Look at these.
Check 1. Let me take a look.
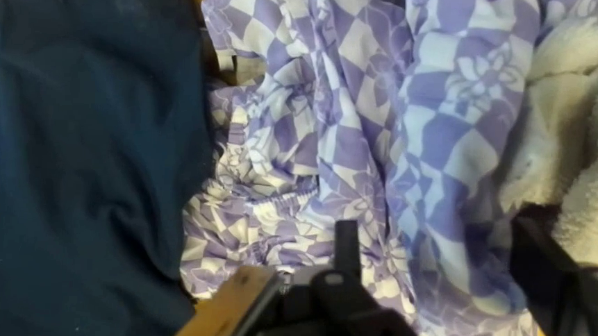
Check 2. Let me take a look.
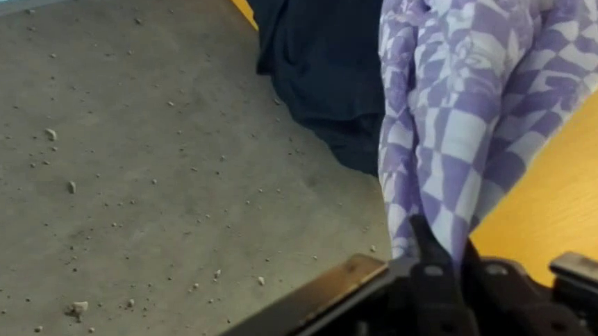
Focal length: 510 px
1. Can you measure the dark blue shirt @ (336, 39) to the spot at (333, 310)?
My estimate is 19.4 in.
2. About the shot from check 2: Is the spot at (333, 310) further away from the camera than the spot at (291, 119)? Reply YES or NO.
NO
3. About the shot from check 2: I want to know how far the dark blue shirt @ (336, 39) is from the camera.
22.3 in, roughly.
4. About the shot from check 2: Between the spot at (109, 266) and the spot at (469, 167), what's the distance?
Just about 11.7 in.
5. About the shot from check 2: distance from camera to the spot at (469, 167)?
Depth: 5.9 in.
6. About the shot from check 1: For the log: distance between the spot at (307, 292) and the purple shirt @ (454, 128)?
They're about 2.9 in apart.
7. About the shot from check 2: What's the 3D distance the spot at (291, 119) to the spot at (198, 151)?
6.2 in or so.
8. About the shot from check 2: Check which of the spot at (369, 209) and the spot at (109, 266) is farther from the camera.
It would be the spot at (369, 209).
